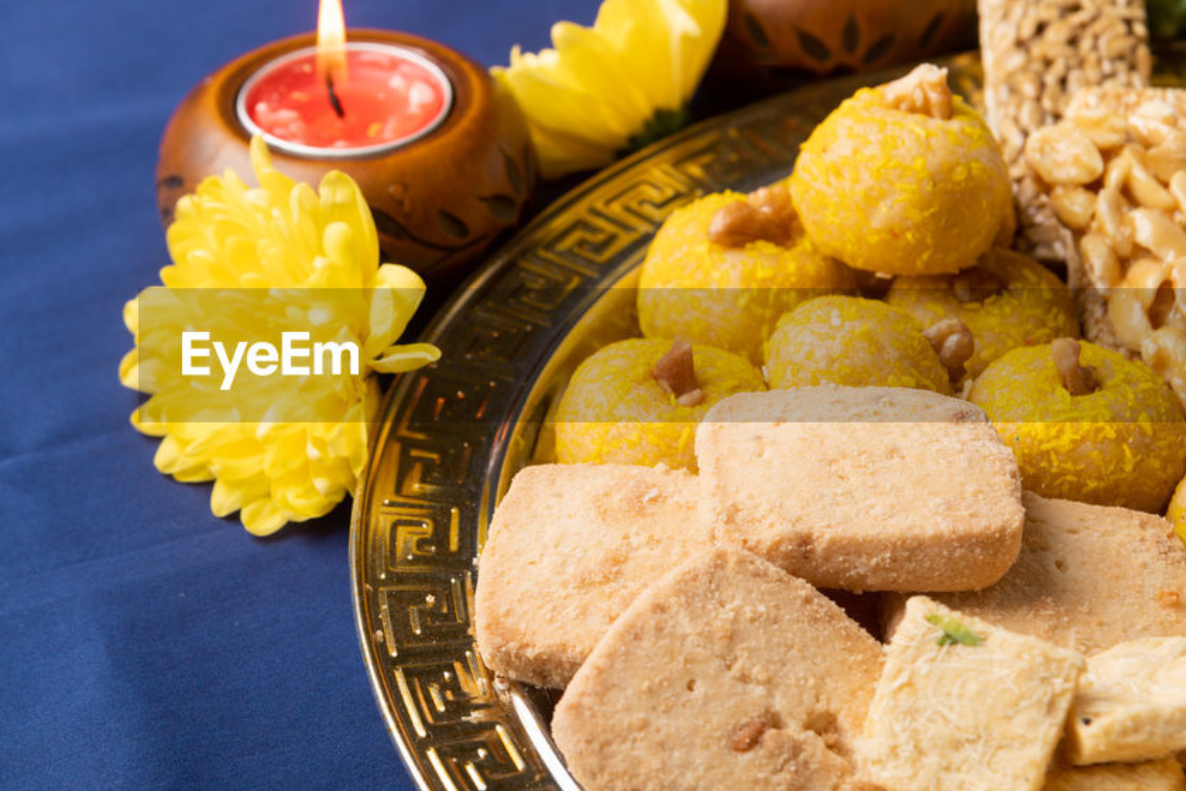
From the viewpoint of this shot, is the yellow chrysanthemum flower seen at <266, 304> under 82 cm away? Write 1 for yes and 0 for no. 1
Is it the case that the brown clay candle holder seen at <397, 181> is closer to the camera than the burfi piece seen at <732, 733>? Write 1 for yes and 0 for no. 0
What's the camera depth reading for the round cookie seen at <732, 271>? roughly 37.6 cm
Estimate the real-world distance between the burfi piece seen at <732, 733> and the brown clay candle holder seen at <397, 181>. roughly 12.2 cm
What is the distance between the camera and the red wax candle seen at <345, 100>? roughly 42.0 cm
Is the spot at pixel <150, 23> farther from the camera than the spot at pixel <715, 722>? Write 1 for yes and 0 for no. 1
Give the 3D distance separating the round cookie seen at <732, 271> and the yellow chrysanthemum flower seen at <266, 304>. roughly 7.7 cm
